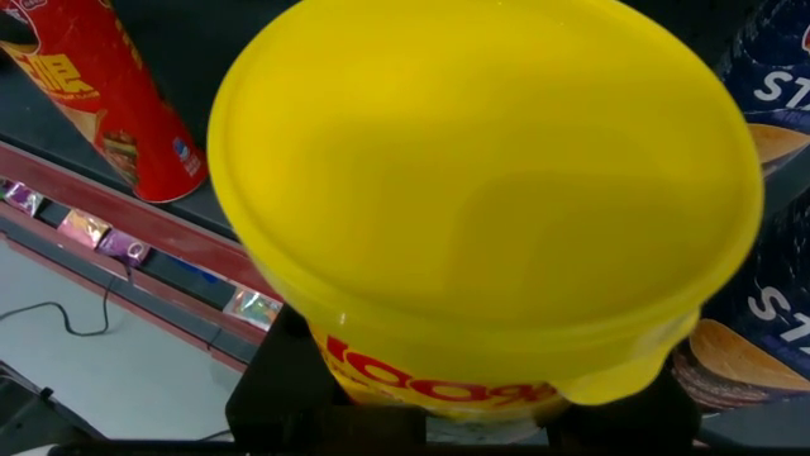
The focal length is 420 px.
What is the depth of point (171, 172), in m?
0.34
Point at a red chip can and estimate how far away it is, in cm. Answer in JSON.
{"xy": [71, 48], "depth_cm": 24.6}
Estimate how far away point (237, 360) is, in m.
1.14
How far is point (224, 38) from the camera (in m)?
0.49
